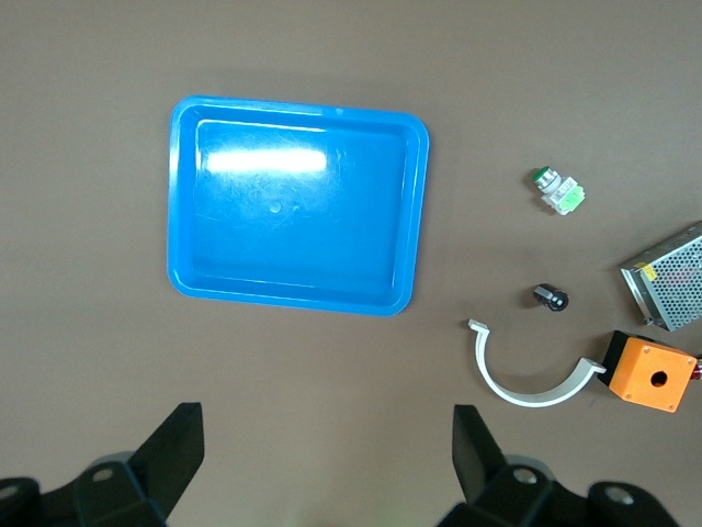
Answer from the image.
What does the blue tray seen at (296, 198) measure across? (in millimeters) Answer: approximately 330 mm
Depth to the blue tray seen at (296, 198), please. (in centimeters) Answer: approximately 57.9 cm
